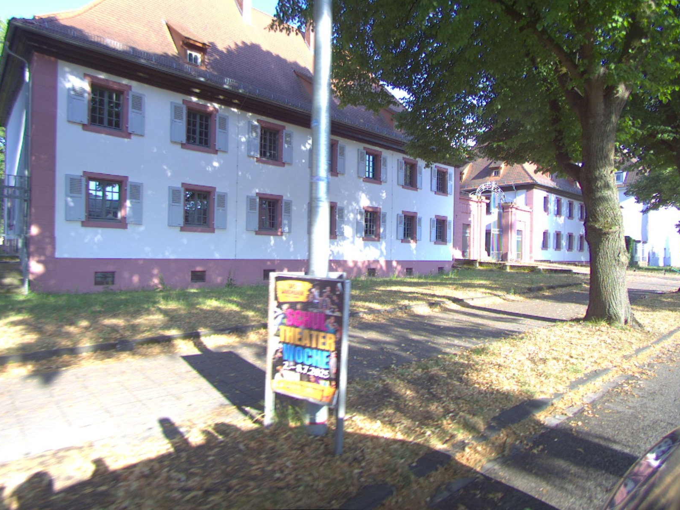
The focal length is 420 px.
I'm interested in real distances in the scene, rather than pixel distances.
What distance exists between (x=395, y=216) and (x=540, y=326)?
15.8m

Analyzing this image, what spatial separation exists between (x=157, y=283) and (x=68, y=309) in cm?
665

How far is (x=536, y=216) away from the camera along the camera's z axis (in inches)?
1414

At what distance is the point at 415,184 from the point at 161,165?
48.4ft

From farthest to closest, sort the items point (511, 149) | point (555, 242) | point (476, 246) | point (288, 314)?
1. point (555, 242)
2. point (476, 246)
3. point (511, 149)
4. point (288, 314)

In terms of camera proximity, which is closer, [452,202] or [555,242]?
[452,202]

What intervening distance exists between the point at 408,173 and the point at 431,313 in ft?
54.1

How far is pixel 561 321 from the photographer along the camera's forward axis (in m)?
8.12

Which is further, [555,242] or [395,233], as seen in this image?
[555,242]

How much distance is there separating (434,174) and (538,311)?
16.9 metres

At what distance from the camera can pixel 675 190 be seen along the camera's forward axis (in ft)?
107

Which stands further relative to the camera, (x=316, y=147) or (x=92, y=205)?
(x=92, y=205)

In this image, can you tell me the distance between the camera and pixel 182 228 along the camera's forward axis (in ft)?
49.0

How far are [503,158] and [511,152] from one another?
0.77m

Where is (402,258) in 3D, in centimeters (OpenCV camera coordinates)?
(346, 16, 2376)

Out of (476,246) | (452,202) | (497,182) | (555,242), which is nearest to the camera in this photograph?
(452,202)

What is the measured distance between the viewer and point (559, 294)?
13728mm

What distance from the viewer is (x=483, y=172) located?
1567 inches

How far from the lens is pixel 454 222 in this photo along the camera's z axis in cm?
2743

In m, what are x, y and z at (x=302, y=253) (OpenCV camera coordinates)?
(-1.68, -0.04, 18.85)

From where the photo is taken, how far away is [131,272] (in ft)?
44.8

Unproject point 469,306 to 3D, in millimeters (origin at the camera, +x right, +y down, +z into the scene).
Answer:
(3077, 1187, 10319)

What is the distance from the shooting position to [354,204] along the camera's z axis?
21.0 metres
